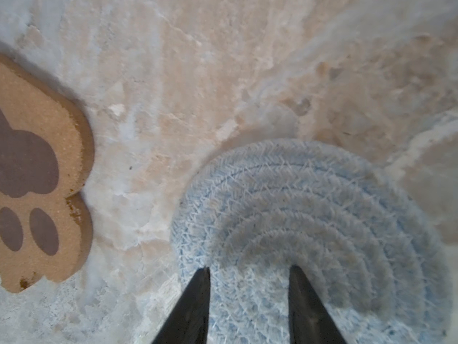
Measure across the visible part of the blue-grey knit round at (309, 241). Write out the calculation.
True span ~ 11.3 cm
Opposite edges: (172, 241), (440, 241)
Span in pixels = 440 - 172 = 268 px
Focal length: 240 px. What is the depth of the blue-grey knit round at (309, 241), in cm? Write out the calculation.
Depth = focal length * true span / span in pixels = 240 * 11.3 / 268 = 10.1 cm
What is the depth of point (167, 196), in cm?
12.0
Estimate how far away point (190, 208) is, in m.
0.117
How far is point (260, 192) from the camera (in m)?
0.107
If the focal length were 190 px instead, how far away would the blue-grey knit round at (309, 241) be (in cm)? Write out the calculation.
Depth = focal length * true span / span in pixels = 190 * 11.3 / 268 = 8.0 cm
